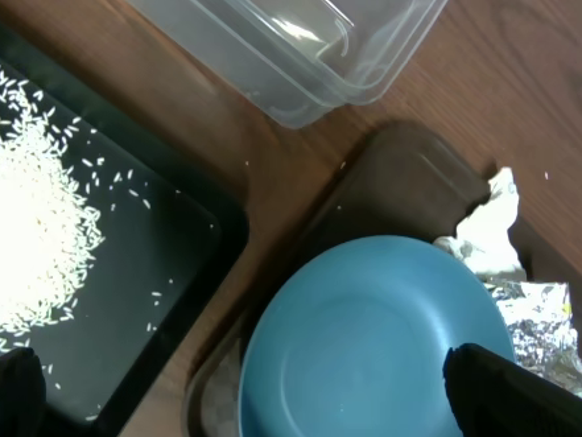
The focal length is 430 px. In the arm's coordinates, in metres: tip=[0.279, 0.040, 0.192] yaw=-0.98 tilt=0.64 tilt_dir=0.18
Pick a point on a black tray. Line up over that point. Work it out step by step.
Black tray: at (176, 242)
Going straight down, the gripper lands at: (155, 304)
Offset right in the image ≈ 0.013 m
Offset up in the image ≈ 0.042 m
Image right, in the arm's axes = (cos(yaw), sin(yaw)) = (cos(-0.98), sin(-0.98)) = (0.557, -0.830)
Image up, in the arm's axes = (-sin(yaw), cos(yaw)) = (0.830, 0.557)
Move = offset right × image right + offset up × image up = 0.013 × (0.557, -0.830) + 0.042 × (0.830, 0.557) = (0.042, 0.013) m
Target = tip + move = (0.279, 0.040) + (0.042, 0.013) = (0.321, 0.053) m
Length of the move = √(0.042² + 0.013²) = 0.044 m
Lined up before the move (within 0.02 m)? 0.044 ≥ 0.02, so no
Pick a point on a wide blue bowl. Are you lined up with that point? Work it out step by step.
Wide blue bowl: at (384, 302)
Going straight down, the gripper lands at: (155, 304)
Offset right in the image ≈ 0.170 m
Offset up in the image ≈ -0.001 m
Image right, in the arm's axes = (cos(yaw), sin(yaw)) = (cos(-0.98), sin(-0.98)) = (0.557, -0.830)
Image up, in the arm's axes = (-sin(yaw), cos(yaw)) = (0.830, 0.557)
Move = offset right × image right + offset up × image up = 0.170 × (0.557, -0.830) + (-0.001) × (0.830, 0.557) = (0.094, -0.142) m
Target = tip + move = (0.279, 0.040) + (0.094, -0.142) = (0.373, -0.102) m
Length of the move = √(0.094² + (-0.142)²) = 0.170 m
Lined up (within 0.02 m)? 0.170 ≥ 0.02, so no
